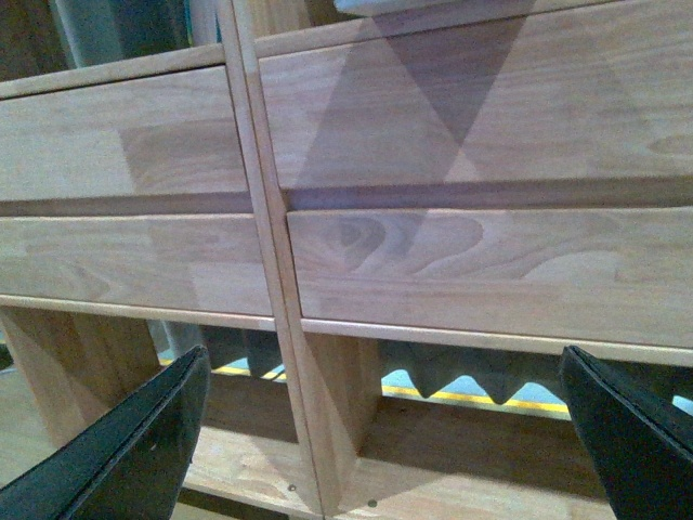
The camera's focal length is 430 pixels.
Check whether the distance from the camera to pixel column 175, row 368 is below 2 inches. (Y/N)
N
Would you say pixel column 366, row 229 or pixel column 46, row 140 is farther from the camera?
pixel column 46, row 140
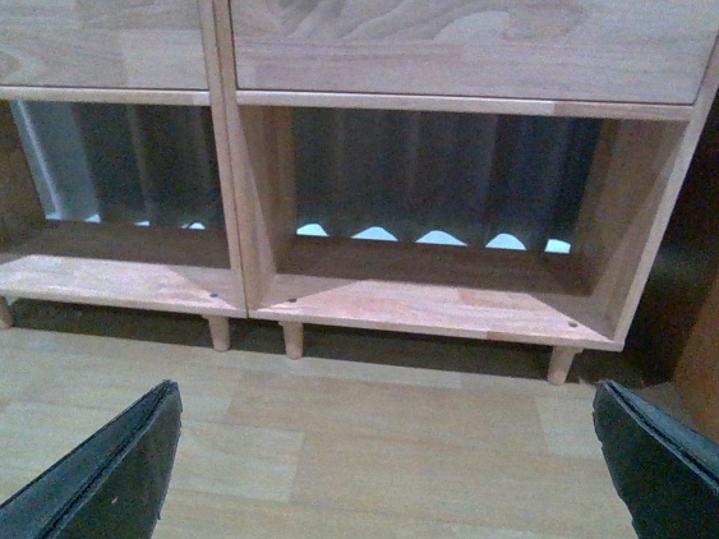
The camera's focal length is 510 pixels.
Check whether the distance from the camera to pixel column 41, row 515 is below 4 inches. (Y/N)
Y
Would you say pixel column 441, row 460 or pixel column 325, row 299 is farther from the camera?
pixel column 325, row 299
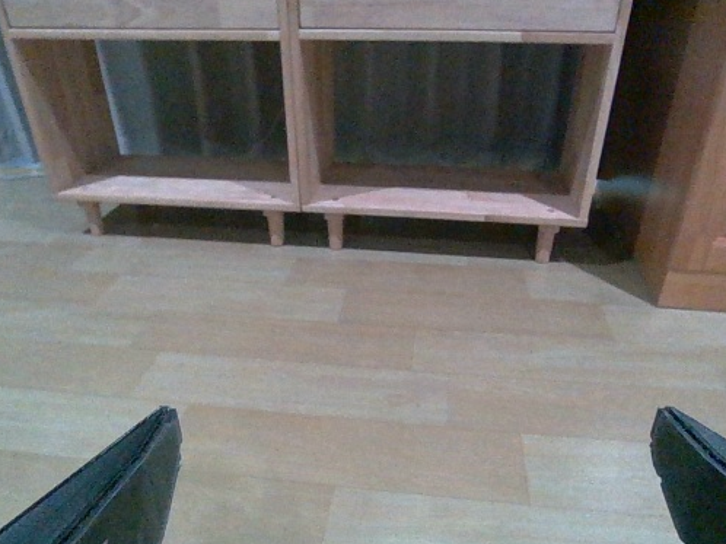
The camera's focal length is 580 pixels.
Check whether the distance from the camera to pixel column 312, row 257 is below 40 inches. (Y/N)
N
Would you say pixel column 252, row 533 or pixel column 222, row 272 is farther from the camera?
pixel column 222, row 272
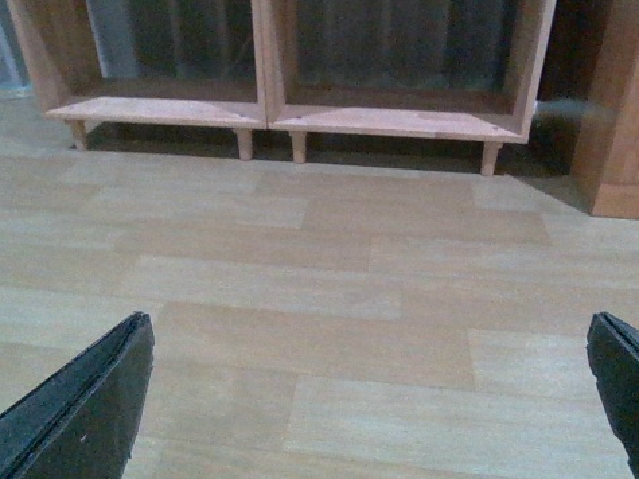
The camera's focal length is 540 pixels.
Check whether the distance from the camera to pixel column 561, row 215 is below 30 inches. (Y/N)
N
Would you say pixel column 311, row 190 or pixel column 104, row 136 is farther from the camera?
pixel column 104, row 136
